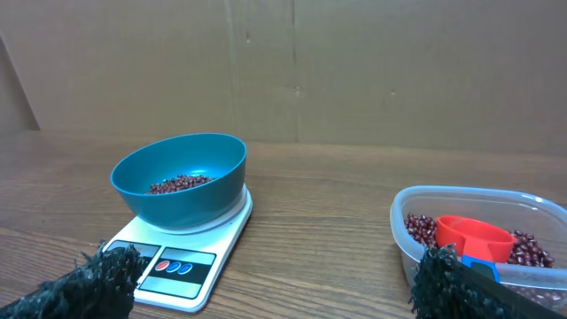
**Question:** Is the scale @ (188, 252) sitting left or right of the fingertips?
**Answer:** left

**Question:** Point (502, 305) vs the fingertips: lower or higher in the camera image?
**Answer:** lower

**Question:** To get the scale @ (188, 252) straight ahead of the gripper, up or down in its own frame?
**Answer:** down

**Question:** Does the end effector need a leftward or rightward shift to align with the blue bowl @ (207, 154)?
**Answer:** left

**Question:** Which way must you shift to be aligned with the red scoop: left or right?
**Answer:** right

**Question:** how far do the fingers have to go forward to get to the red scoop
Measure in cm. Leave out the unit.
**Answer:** 12.1

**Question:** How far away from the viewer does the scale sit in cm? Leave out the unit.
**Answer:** 32.9

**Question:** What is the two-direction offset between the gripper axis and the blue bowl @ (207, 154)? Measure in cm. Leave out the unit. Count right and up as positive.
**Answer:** [-11.6, -10.9]

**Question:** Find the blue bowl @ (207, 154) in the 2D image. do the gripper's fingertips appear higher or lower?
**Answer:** lower

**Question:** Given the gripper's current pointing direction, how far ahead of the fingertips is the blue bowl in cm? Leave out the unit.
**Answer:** 33.5

